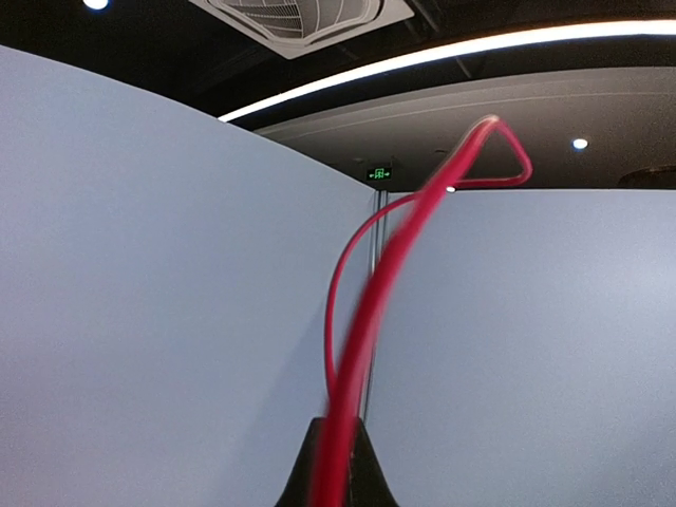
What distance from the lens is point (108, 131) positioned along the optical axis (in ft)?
1.343

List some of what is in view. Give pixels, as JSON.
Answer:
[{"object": "thin red wire", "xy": [365, 359]}]

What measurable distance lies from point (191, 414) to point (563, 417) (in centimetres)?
75.0

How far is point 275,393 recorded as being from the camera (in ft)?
2.241

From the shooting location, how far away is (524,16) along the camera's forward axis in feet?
6.265

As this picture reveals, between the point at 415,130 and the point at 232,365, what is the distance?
2755mm

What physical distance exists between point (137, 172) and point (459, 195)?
0.708m

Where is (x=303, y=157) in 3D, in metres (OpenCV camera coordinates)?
(-0.064, -0.187, 0.726)

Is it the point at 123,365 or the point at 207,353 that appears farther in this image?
the point at 207,353

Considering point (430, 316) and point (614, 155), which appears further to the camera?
point (614, 155)

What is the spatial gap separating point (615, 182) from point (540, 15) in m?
2.195

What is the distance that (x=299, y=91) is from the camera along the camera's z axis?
7.896ft

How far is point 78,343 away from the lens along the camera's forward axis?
1.279 ft

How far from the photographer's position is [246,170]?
2.006 ft

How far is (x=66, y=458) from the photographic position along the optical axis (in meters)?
0.352

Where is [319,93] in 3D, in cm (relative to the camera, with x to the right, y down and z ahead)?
(-13.5, -137.4, 298.8)

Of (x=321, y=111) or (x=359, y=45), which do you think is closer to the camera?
(x=359, y=45)

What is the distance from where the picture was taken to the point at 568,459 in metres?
0.587
